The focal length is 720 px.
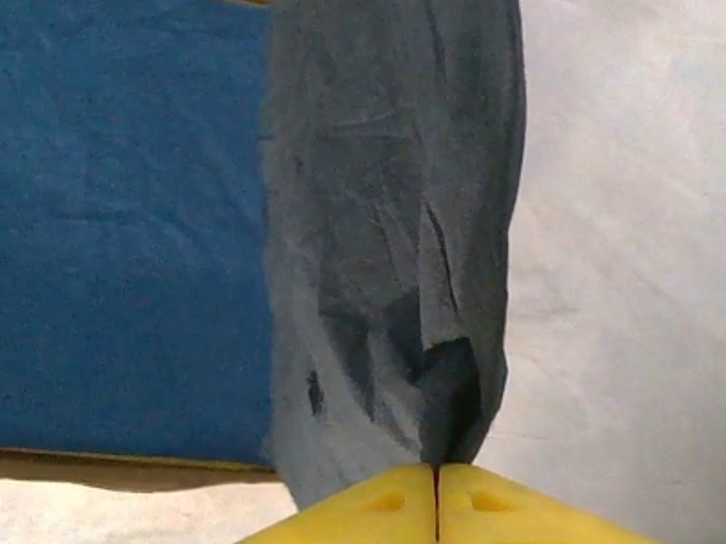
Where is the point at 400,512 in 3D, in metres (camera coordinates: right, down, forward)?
(0.004, 0.026, 0.078)

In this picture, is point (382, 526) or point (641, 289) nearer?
point (382, 526)

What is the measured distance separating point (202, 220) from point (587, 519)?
0.263 meters

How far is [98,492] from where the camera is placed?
339mm

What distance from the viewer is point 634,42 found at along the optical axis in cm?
39.3

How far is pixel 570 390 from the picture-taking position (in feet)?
1.221

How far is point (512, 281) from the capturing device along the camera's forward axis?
14.66 inches

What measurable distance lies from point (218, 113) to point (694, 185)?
0.264 meters

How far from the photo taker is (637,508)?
1.221 ft

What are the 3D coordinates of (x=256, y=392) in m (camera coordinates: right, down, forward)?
(-0.044, 0.051, 0.309)

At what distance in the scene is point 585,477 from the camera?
0.370 meters

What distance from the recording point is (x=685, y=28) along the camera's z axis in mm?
398

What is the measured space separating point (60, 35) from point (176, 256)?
106mm

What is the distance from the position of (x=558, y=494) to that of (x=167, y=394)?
202 mm

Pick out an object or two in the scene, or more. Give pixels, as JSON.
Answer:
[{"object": "limp napkin", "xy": [389, 162]}]

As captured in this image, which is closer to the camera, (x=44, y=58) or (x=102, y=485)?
(x=102, y=485)

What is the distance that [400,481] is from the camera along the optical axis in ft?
0.279

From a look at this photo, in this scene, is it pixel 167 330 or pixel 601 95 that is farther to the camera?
pixel 601 95
